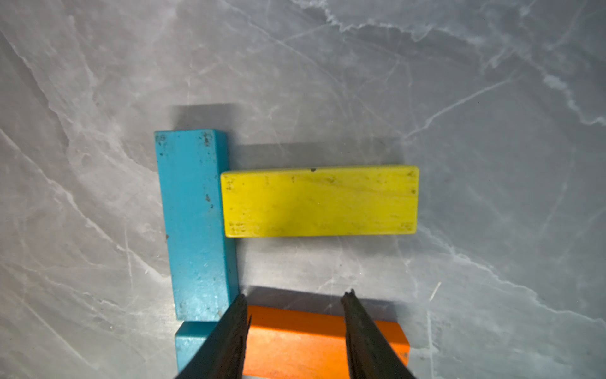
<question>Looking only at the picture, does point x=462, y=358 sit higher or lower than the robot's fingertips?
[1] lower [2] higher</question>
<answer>1</answer>
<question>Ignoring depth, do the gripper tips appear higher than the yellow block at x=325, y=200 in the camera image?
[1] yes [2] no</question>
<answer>2</answer>
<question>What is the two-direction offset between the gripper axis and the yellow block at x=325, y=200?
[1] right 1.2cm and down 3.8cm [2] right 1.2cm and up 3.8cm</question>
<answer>2</answer>
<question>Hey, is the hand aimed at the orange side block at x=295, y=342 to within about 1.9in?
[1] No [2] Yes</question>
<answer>2</answer>
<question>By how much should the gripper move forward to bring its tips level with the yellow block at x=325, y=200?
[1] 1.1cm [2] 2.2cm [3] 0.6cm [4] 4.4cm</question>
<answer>2</answer>
